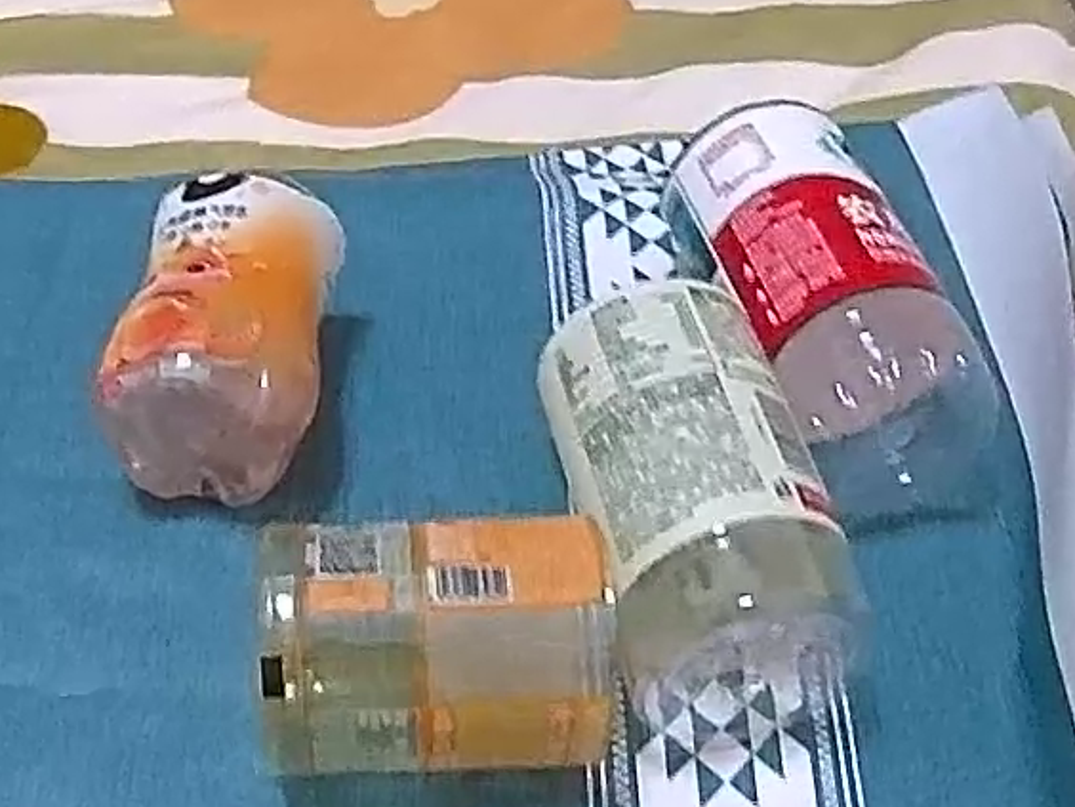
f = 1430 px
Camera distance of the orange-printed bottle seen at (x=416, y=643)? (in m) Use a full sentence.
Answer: Relative to the camera, the orange-printed bottle seen at (x=416, y=643) sits at a depth of 0.300m.
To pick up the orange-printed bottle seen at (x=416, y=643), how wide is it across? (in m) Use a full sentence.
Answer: Measured across, the orange-printed bottle seen at (x=416, y=643) comes to 0.075m.
